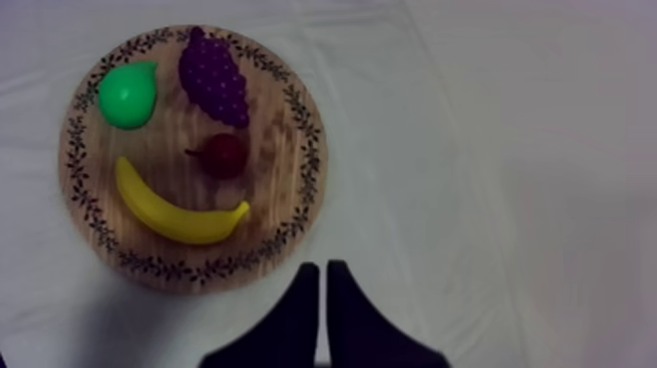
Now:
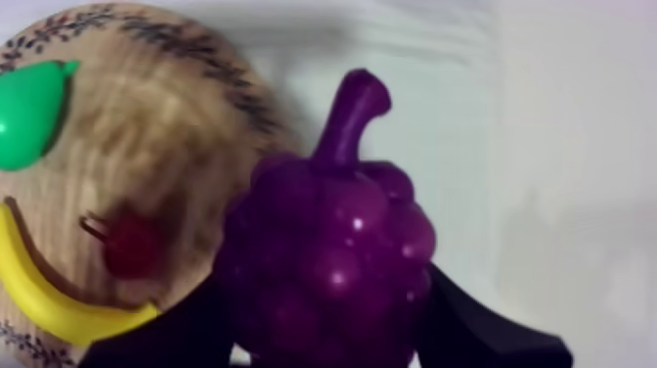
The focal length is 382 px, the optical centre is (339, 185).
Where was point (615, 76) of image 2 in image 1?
out of view
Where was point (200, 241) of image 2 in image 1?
[266, 154]
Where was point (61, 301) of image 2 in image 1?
[180, 209]
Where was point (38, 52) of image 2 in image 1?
[126, 61]
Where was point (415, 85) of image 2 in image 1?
[358, 37]
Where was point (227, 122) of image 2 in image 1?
[260, 78]
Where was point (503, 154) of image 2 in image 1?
[431, 66]
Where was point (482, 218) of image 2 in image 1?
[435, 108]
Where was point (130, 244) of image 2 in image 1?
[226, 147]
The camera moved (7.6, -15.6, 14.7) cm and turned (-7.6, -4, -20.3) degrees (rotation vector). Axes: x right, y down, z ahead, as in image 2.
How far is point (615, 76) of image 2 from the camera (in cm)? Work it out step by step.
In image 1: out of view, so can't triangulate
Depth ≈ 28.2 cm
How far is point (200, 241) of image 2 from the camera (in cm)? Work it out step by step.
In image 1: (266, 154)
Lens distortion: too large to triangulate
Depth ≈ 27.0 cm
